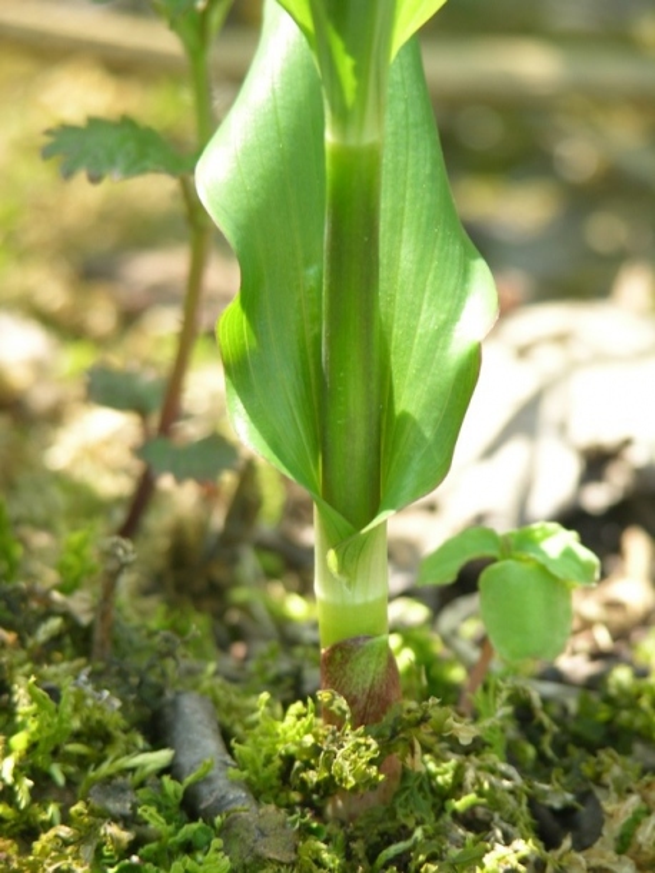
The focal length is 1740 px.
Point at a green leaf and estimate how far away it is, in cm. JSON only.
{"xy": [424, 294], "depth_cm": 22.6}
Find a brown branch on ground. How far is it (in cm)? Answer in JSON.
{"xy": [220, 786], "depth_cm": 22.9}
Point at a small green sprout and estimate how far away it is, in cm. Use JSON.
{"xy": [519, 584], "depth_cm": 23.0}
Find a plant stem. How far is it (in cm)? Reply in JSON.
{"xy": [196, 264], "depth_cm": 28.6}
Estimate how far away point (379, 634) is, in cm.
22.8
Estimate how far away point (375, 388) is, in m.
0.220
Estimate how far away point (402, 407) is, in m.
0.224
